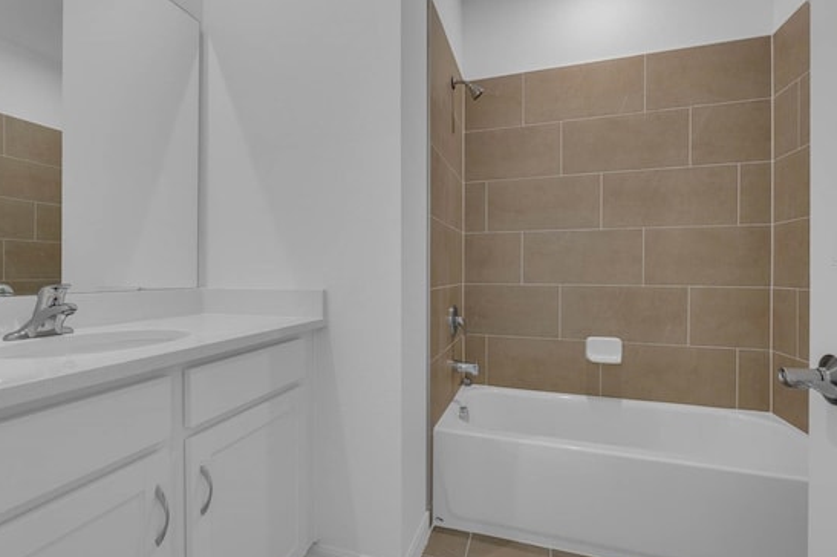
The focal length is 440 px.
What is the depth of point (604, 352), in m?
2.176
